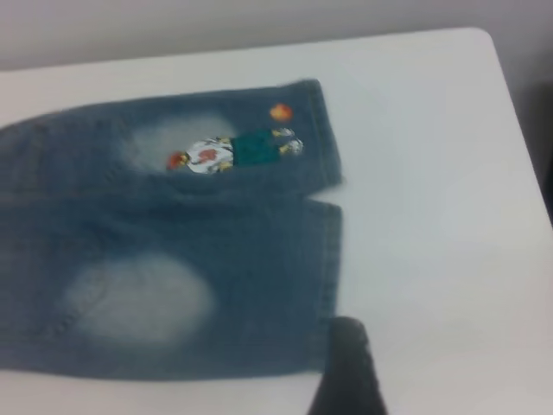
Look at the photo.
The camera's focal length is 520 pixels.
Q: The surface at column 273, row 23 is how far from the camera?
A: 0.783 m
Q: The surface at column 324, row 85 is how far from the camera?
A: 0.696 m
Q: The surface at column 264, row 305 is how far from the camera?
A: 0.515 m
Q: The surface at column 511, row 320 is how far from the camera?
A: 0.472 m
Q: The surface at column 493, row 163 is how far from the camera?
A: 0.576 m
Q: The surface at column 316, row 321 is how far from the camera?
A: 0.497 m
